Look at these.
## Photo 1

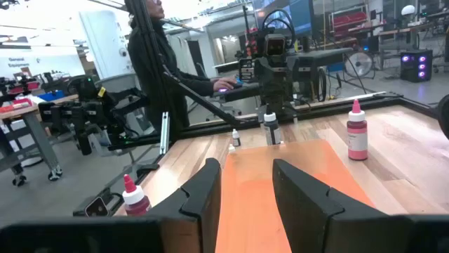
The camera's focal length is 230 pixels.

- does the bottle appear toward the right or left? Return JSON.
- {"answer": "right"}
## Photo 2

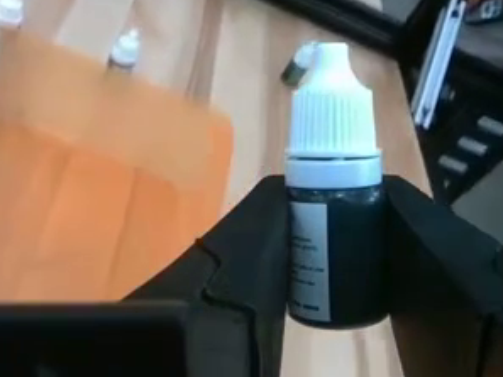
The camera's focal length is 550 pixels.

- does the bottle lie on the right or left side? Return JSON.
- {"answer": "right"}
